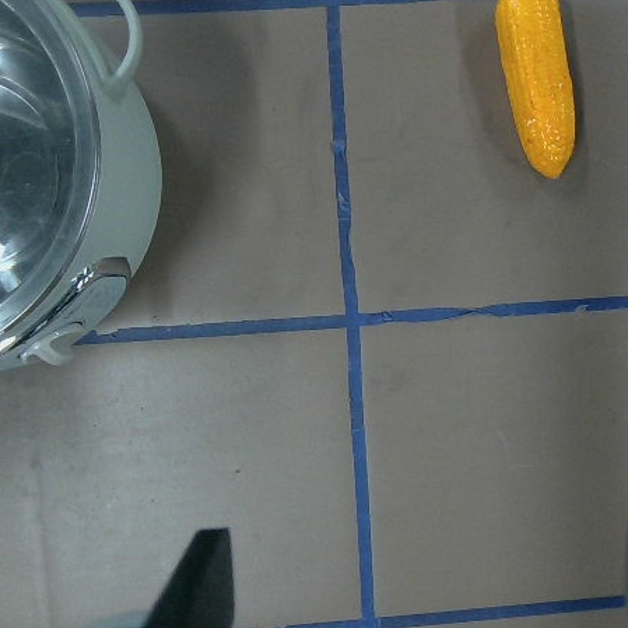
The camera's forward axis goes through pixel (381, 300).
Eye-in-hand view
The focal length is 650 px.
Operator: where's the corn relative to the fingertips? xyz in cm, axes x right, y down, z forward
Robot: 9.6, -21.5, 28.9
